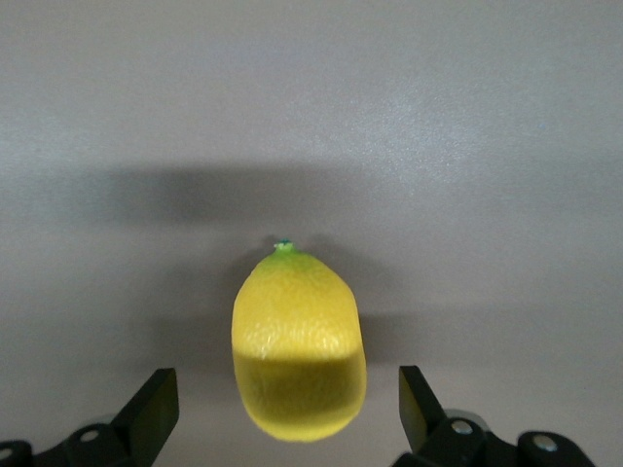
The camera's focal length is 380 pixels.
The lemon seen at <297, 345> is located 3 centimeters from the end effector's fingertips.
